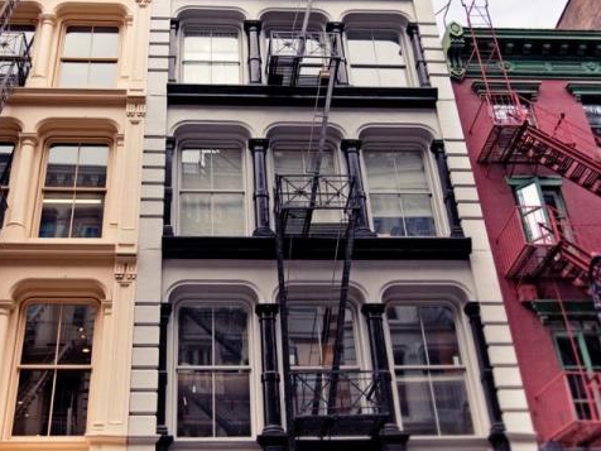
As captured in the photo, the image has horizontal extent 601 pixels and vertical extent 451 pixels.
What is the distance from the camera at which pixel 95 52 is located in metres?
18.0

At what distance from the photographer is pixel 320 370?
43.6 ft

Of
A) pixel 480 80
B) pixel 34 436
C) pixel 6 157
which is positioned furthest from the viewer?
pixel 480 80

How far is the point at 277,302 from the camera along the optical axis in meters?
14.6

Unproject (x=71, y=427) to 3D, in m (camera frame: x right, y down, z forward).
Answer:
(-4.17, 3.66, 13.24)

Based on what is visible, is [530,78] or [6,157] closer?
[6,157]

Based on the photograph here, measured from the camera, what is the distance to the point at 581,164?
16.9 meters

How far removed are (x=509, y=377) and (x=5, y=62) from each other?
1321 cm

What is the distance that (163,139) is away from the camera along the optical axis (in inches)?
643

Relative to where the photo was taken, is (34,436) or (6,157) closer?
(34,436)

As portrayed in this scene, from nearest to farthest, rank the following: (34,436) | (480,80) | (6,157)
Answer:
(34,436) < (6,157) < (480,80)

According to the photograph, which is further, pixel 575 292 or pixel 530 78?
pixel 530 78

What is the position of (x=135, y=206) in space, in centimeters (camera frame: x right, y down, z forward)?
(-350, -41, 1528)

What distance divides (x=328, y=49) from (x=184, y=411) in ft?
31.1

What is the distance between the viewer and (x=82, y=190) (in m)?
15.7

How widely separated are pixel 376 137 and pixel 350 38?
351cm

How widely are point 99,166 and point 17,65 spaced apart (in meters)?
3.23

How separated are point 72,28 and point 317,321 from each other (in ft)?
33.1

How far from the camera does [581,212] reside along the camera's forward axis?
1742cm

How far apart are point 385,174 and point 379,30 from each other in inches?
186

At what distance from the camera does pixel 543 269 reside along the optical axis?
15789mm

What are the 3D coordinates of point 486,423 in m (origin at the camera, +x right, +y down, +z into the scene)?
(3.37, 3.60, 14.00)

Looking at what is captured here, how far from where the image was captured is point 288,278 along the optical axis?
1485 cm
